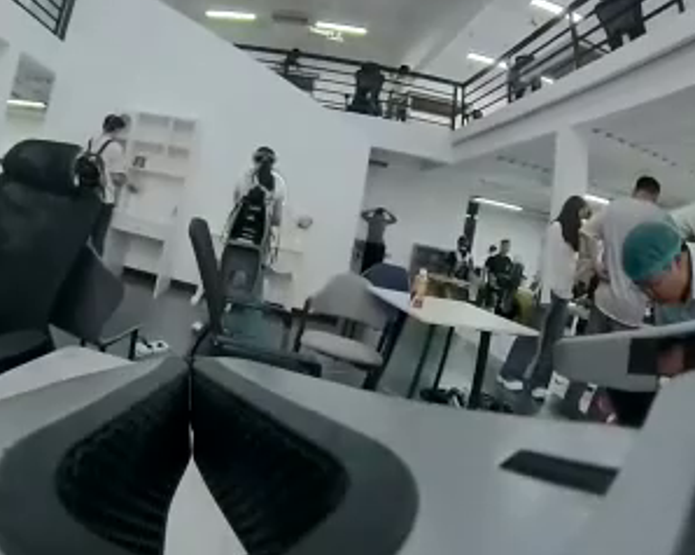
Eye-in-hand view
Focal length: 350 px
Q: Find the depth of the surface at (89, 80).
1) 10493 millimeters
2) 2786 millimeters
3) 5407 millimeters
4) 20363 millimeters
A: 2)
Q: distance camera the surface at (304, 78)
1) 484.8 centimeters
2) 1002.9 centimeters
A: 1)
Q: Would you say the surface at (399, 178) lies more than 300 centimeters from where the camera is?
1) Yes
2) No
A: 1)
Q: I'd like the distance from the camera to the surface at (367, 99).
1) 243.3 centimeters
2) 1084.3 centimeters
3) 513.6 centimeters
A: 3)
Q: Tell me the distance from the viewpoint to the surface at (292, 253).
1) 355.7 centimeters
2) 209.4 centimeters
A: 1)
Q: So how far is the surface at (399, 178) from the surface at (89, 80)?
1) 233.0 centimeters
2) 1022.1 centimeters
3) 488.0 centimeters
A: 3)
